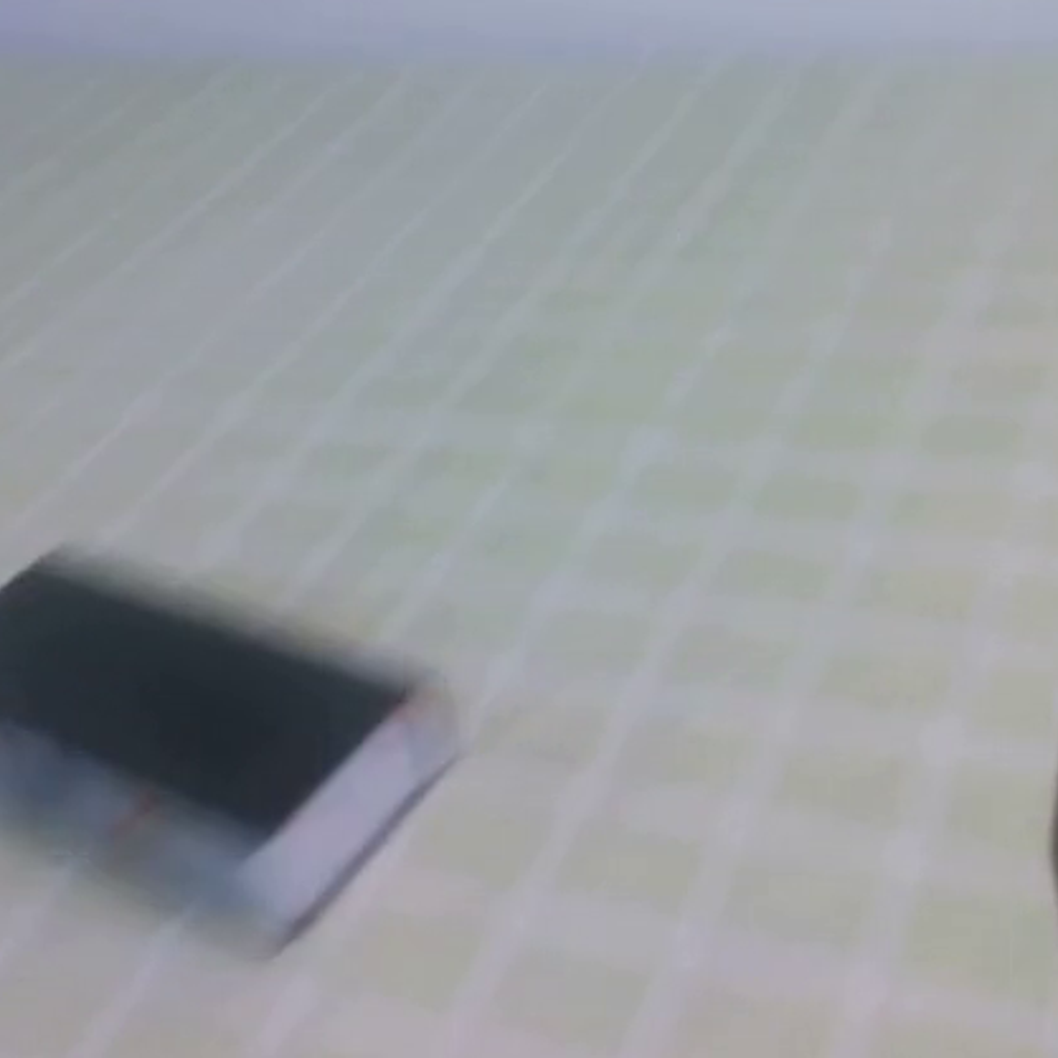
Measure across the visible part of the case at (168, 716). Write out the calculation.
True span ≈ 8.3 cm
Edge pixels: (93, 863), (221, 615)
Apparent span = √((221 - 93)² + (863 - 615)²) = 279 px
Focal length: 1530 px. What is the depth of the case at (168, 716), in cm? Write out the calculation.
Depth = focal length · true span / apparent span = 1530 · 8.3 / 279 = 45.5 cm
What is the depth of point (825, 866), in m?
0.42
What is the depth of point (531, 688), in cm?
50.4
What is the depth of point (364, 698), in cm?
45.7
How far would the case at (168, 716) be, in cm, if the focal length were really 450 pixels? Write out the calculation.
Depth = focal length · true span / apparent span = 450 · 8.3 / 279 = 13.4 cm
